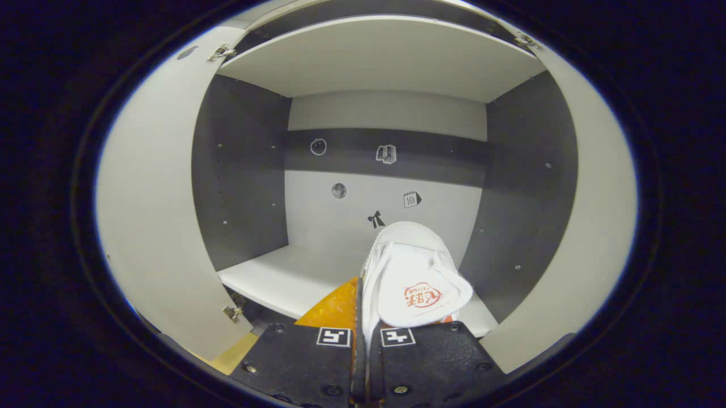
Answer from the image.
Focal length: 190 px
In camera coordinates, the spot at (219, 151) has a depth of 0.22 meters.
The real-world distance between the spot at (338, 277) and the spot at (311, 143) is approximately 0.35 meters.
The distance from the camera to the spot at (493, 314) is 0.20 meters.
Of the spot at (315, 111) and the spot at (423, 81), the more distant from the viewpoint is the spot at (315, 111).
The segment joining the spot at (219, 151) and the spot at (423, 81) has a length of 0.40 meters.
